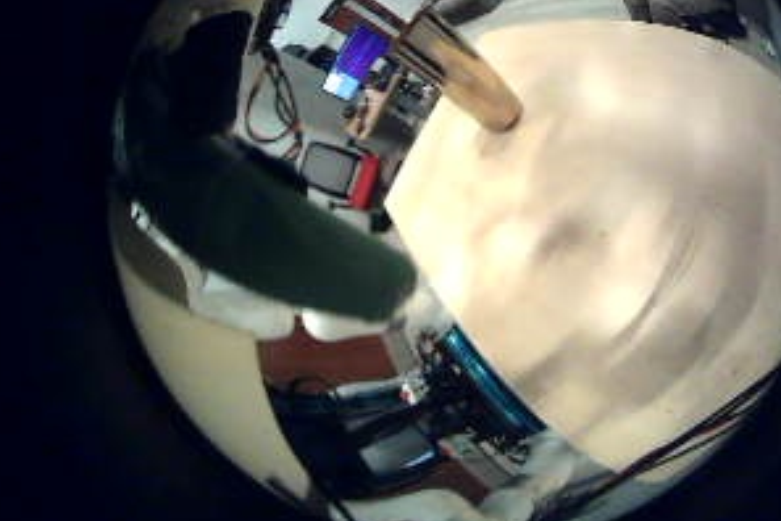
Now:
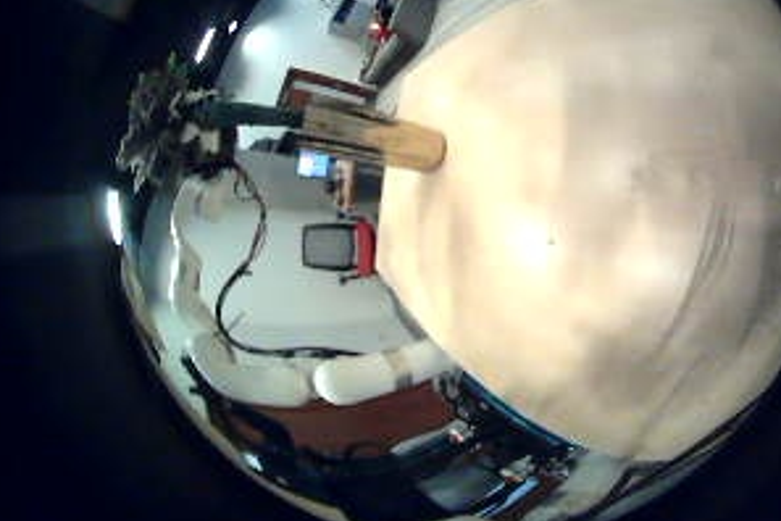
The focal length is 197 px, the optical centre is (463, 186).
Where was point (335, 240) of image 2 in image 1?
[337, 165]
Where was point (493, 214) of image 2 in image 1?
[554, 193]
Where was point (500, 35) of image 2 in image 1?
[607, 42]
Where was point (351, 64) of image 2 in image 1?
[409, 2]
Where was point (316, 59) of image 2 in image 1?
out of view
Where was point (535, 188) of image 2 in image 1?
[604, 184]
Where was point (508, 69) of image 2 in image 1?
[608, 75]
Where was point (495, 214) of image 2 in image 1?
[557, 193]
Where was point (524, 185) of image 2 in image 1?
[595, 178]
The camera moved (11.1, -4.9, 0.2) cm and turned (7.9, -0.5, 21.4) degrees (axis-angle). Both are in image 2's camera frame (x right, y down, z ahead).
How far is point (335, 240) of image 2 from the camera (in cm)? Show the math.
Match in image 1: (337, 165)
Lens distortion: too large to triangulate
Depth ≈ 163.0 cm
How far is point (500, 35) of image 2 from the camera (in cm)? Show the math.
Match in image 1: (607, 42)
Lens distortion: too large to triangulate
Depth ≈ 34.5 cm
